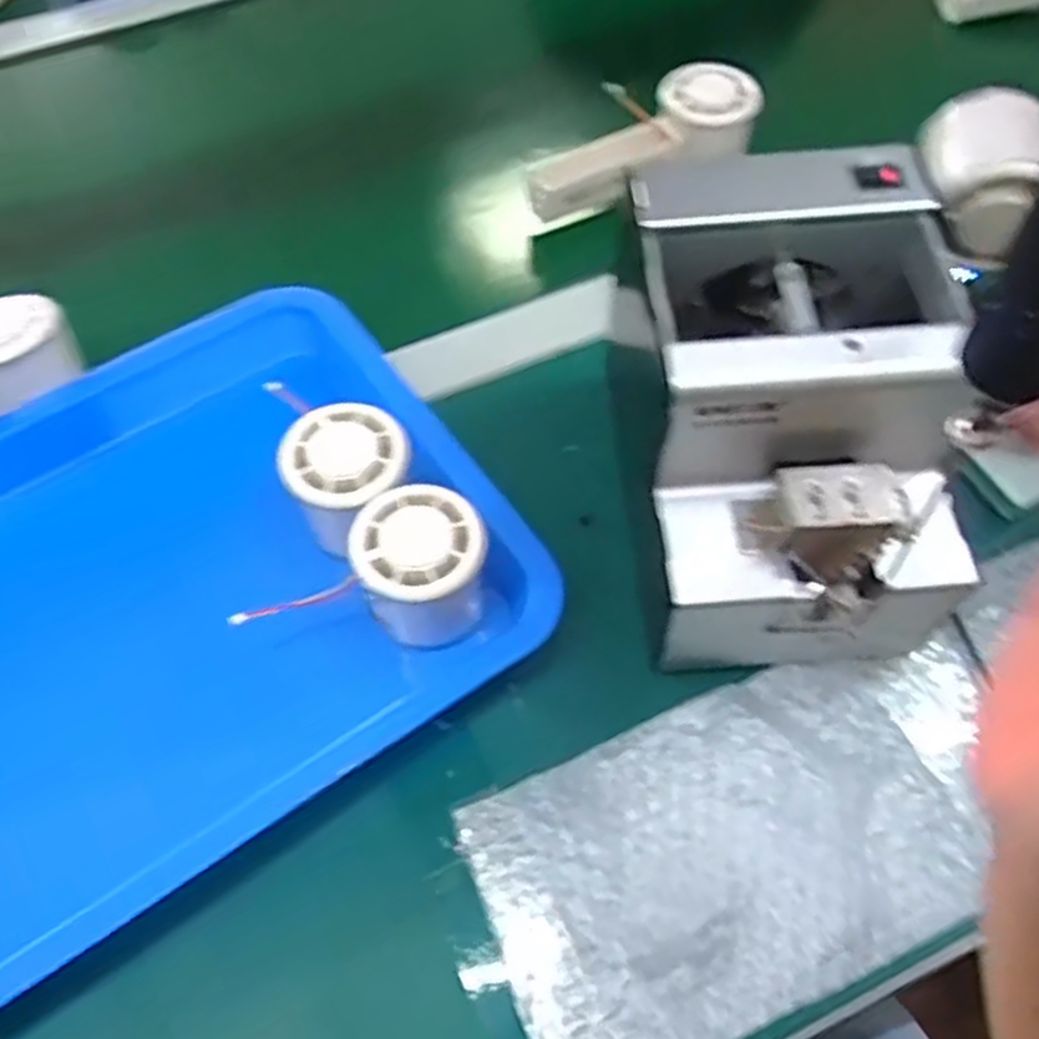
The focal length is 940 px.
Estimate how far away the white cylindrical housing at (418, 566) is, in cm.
44.0
